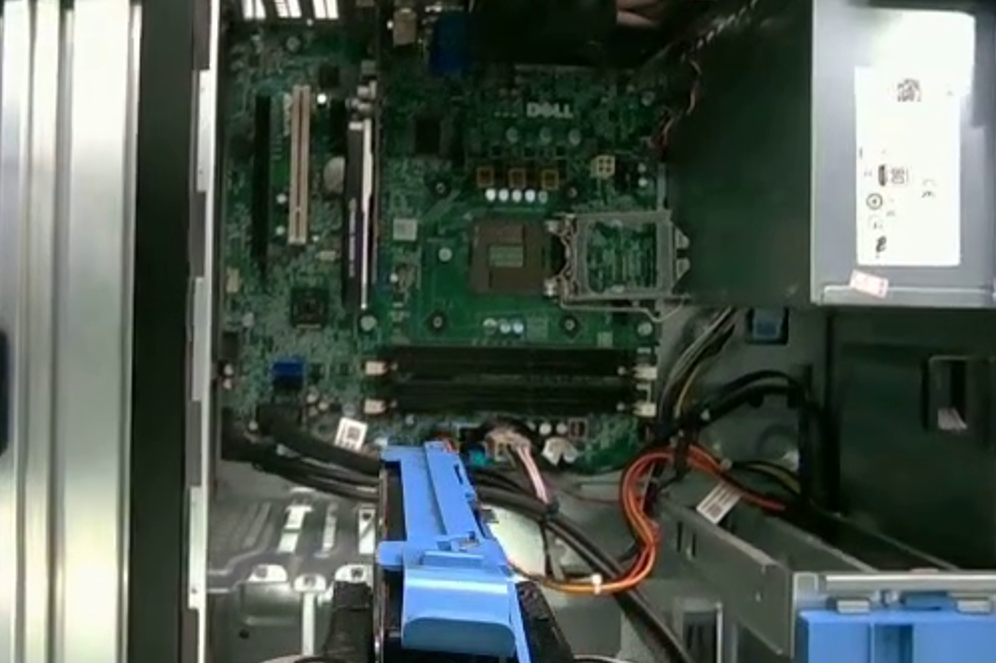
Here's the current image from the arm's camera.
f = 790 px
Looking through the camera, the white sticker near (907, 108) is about 31 centimetres away.
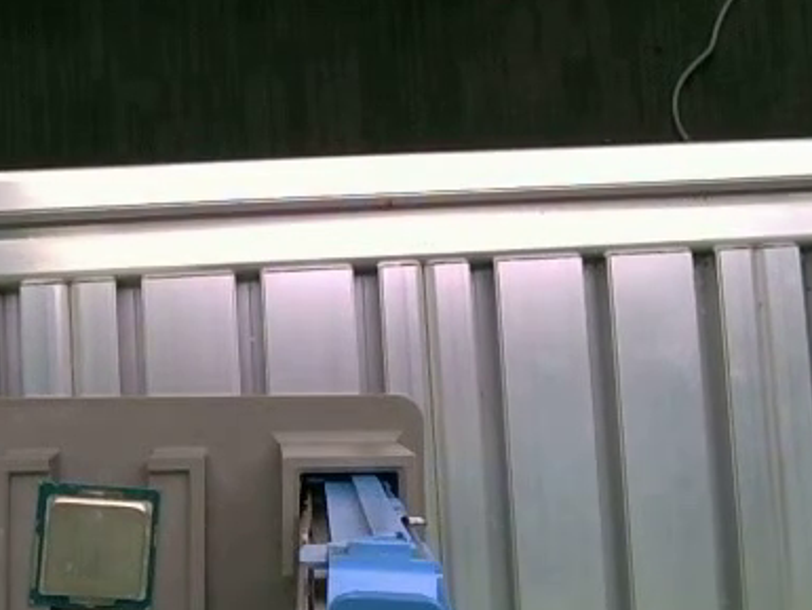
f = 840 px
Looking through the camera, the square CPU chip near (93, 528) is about 25 centimetres away.
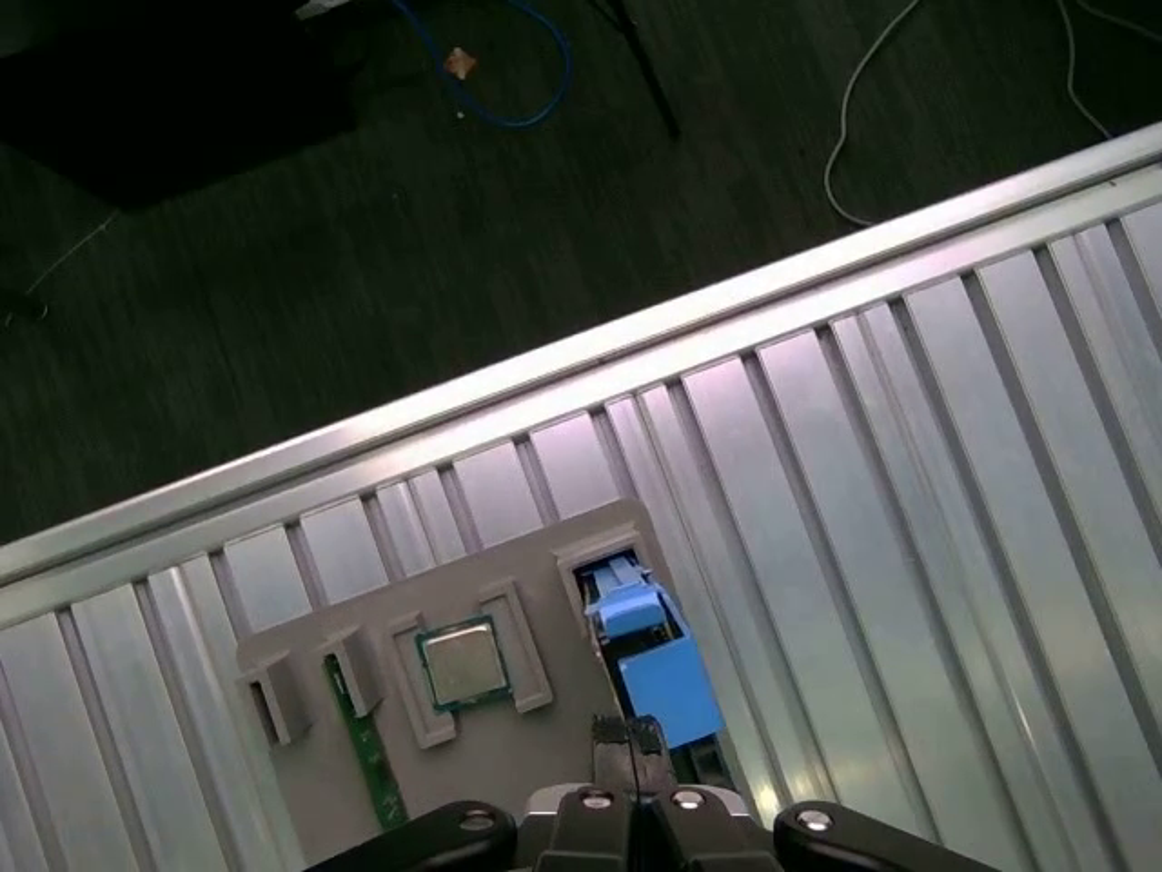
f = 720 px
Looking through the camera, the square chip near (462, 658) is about 33 centimetres away.
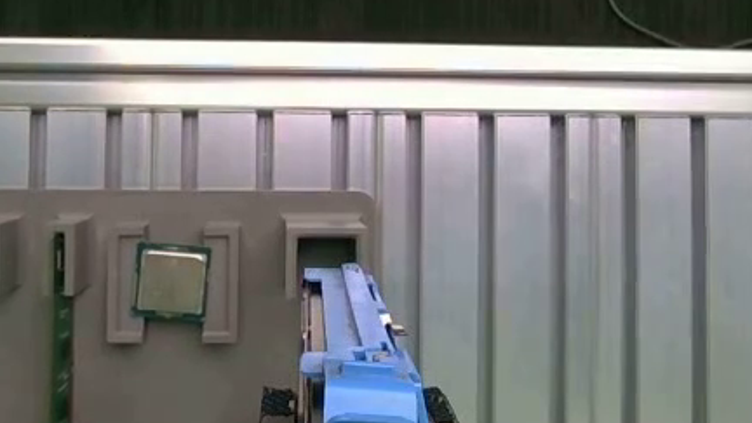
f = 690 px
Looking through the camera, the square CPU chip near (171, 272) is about 34 centimetres away.
